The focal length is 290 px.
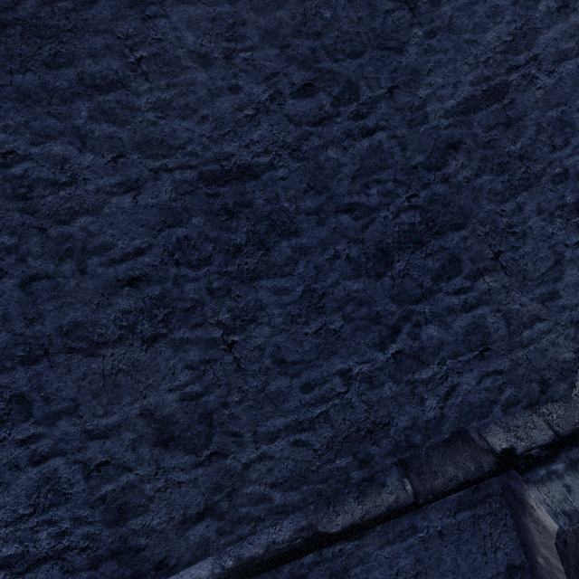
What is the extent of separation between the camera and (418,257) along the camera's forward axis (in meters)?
1.97

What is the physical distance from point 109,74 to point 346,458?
2.86m

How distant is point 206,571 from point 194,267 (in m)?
1.77

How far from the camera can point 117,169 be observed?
5.87 ft

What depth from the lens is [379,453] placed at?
73.9 inches

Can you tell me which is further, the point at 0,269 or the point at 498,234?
the point at 498,234

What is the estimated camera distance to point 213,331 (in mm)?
1788

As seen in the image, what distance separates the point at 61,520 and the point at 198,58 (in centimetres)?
291

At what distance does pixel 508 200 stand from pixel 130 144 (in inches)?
99.2

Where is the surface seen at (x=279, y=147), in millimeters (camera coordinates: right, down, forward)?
(-69, -946, 1923)

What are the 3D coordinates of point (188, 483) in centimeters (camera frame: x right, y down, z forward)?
(-60, 115, 172)

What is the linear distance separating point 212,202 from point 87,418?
4.84 ft

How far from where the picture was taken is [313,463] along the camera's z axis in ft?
5.97

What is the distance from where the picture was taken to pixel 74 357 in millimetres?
1686

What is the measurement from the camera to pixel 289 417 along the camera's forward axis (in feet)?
5.94

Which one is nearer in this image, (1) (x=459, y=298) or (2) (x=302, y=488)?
(2) (x=302, y=488)

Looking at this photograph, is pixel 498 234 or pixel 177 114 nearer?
pixel 177 114

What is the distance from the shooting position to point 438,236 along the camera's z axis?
1978 millimetres

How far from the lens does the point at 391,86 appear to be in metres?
2.01

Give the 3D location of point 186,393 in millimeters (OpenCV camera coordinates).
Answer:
(-619, 630, 1745)

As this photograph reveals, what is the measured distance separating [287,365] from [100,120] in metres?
1.91
